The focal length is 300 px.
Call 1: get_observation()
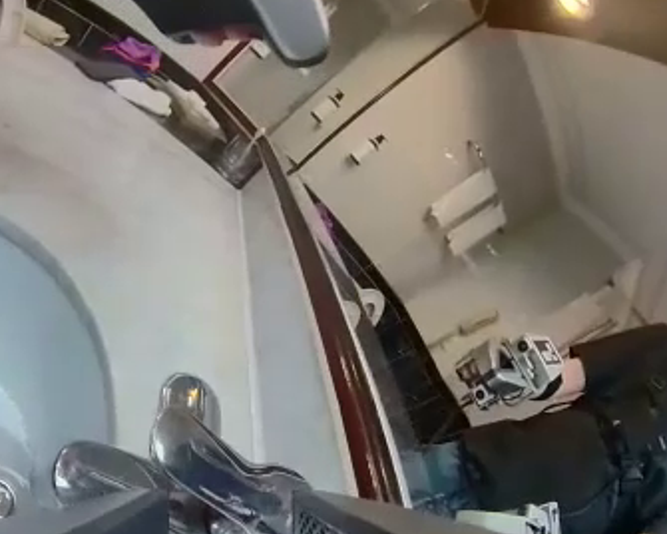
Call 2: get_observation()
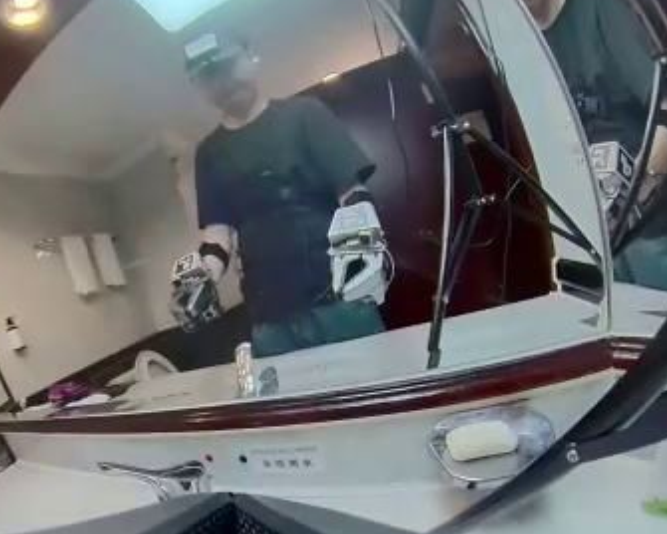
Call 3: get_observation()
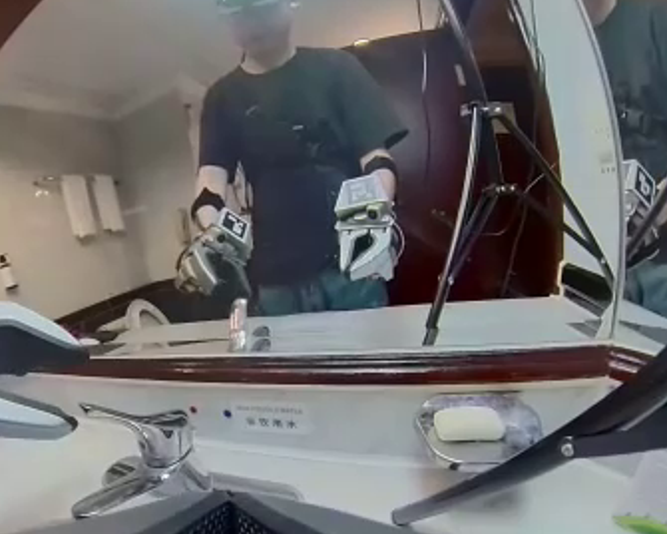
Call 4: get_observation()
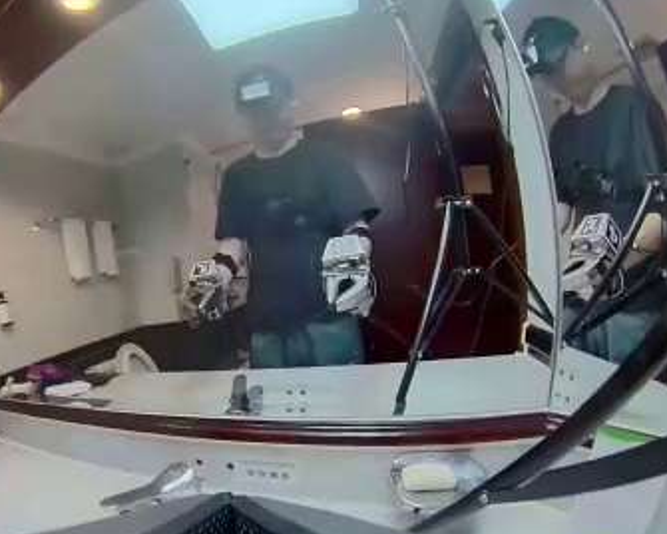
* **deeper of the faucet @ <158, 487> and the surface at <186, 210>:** the surface at <186, 210>
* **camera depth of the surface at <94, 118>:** 1.397 meters
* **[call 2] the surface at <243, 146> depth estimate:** 0.854 meters
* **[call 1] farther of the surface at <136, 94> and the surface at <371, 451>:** the surface at <136, 94>
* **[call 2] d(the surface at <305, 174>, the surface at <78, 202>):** 1.640 meters
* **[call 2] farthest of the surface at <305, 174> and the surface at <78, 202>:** the surface at <78, 202>
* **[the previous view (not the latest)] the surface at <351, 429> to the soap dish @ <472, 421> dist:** 0.129 meters
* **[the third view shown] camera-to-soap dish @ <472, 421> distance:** 0.235 meters
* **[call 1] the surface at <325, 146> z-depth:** 1.371 meters
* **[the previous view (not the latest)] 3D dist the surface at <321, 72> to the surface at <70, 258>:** 1.497 meters
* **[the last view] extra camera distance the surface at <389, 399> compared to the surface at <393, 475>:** 0.401 meters
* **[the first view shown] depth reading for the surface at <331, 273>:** 0.384 meters
